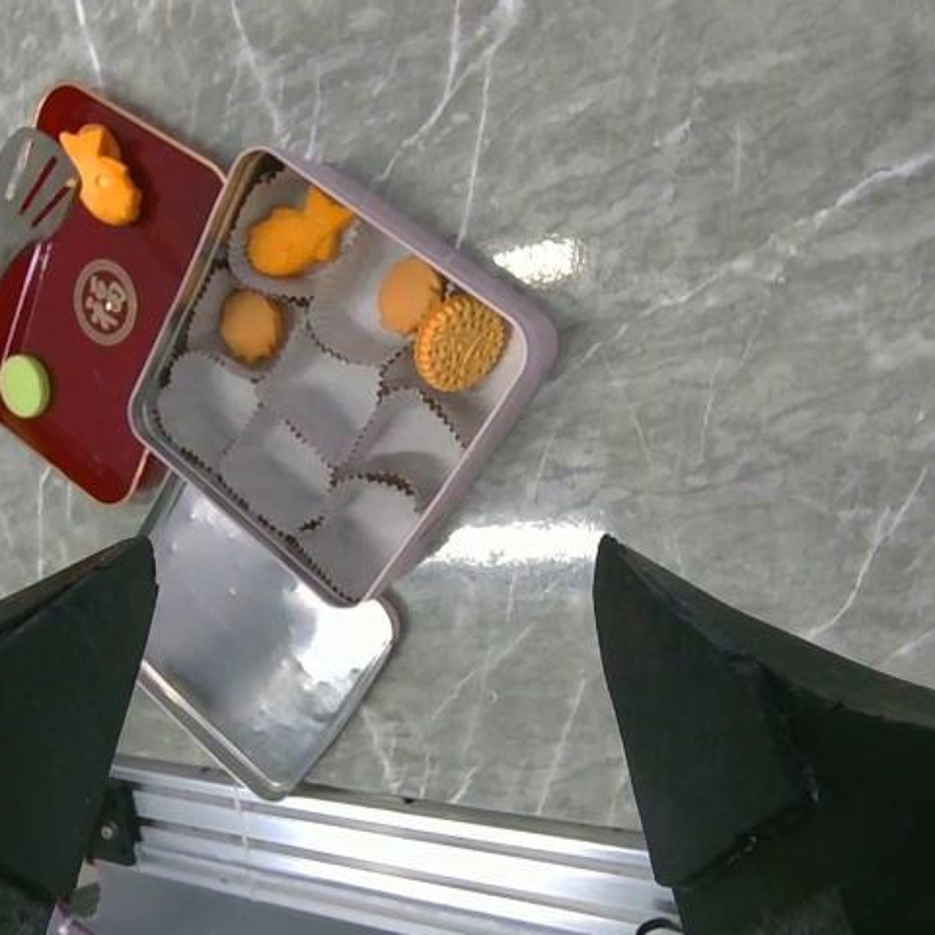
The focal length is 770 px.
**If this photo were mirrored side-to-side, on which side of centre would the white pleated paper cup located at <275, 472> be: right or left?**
Right

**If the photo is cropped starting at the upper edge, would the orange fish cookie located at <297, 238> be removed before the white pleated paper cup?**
Yes

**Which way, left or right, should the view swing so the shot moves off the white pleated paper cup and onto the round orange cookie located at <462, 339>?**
Right

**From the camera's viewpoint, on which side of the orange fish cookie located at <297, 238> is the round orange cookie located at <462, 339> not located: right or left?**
Left

